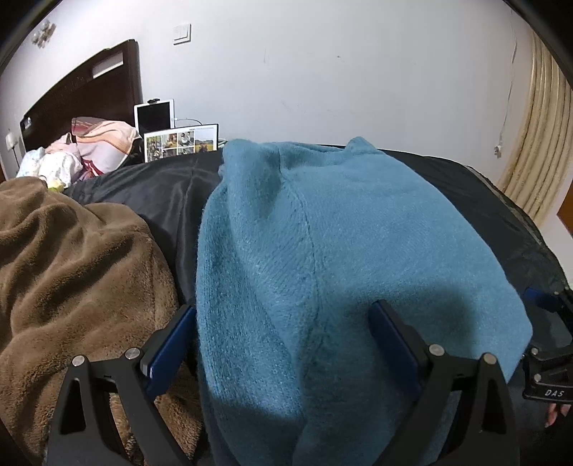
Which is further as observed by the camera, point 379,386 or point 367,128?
point 367,128

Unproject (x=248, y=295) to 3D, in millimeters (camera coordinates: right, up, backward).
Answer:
(-15, -23, -96)

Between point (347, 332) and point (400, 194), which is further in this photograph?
point (400, 194)

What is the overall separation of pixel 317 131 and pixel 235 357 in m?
0.933

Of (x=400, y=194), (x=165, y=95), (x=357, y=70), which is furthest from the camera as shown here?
(x=165, y=95)

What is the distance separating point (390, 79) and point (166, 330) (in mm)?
999

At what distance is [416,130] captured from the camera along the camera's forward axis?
2.416ft

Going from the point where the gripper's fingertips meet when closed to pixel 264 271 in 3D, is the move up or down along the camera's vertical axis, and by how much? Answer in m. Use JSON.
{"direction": "up", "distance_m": 0.023}

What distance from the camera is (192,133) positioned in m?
0.627

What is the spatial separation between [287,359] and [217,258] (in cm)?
5.7

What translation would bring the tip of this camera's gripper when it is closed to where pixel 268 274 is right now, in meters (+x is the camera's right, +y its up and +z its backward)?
(-0.005, 0.022, 0.037)

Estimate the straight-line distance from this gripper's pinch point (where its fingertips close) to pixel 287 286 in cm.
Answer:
4.3

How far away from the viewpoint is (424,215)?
5.46 inches

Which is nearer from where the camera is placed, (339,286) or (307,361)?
(307,361)

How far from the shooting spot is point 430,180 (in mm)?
320

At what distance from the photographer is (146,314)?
0.113 meters

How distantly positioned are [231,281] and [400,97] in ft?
3.202

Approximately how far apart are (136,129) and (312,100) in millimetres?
756

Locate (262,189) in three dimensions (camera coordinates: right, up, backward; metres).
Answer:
(-0.011, 0.031, -0.122)

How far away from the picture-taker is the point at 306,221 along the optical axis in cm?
12.0

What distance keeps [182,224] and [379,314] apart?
0.187m

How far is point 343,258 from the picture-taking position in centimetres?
11.0

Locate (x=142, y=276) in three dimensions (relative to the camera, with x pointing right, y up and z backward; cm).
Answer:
(-9.7, -2.2, -13.0)

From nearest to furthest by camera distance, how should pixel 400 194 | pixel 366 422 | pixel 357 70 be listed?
1. pixel 366 422
2. pixel 400 194
3. pixel 357 70

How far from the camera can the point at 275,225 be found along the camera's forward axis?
4.32 inches

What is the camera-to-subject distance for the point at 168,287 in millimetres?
137

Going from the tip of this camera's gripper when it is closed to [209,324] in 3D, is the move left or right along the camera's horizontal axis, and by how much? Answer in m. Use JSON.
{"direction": "left", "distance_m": 0.030}
